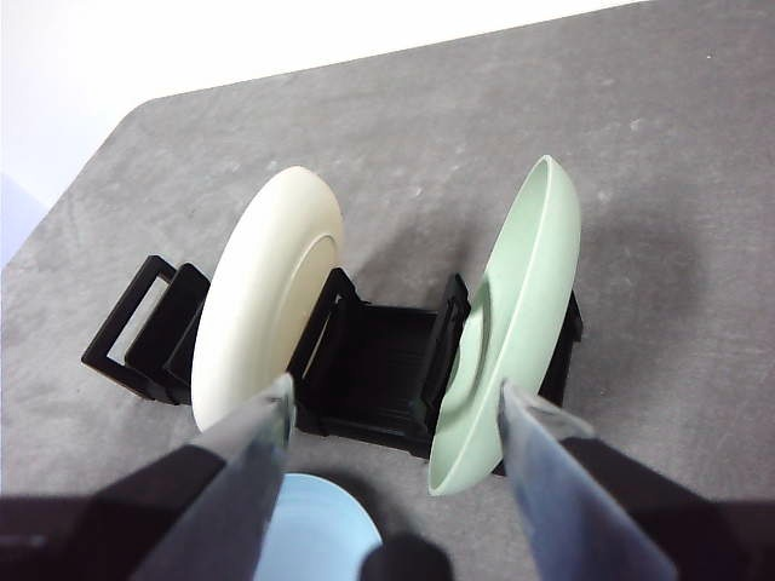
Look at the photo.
Please state the horizontal and vertical adjustment that aligns the gripper's axis with the blue plate seen at (316, 533).
1: 5.6 cm to the right, then 22.6 cm down
2: 5.6 cm to the left, then 22.6 cm up
3: 5.6 cm to the right, then 22.6 cm up
4: 5.6 cm to the left, then 22.6 cm down
Answer: 4: 5.6 cm to the left, then 22.6 cm down
Which of the rack seen at (362, 362) and the cream-white plate seen at (262, 308) is closer to the fingertips of the robot arm?
1: the rack
2: the cream-white plate
Answer: 2: the cream-white plate
For the pale green plate seen at (515, 326), what's the left/right correction for the gripper?
1: 4.8 cm to the right
2: 4.8 cm to the left
Answer: 1: 4.8 cm to the right
For this image, determine the depth of the pale green plate seen at (515, 326).
1: 36.2 cm
2: 21.9 cm
Answer: 2: 21.9 cm
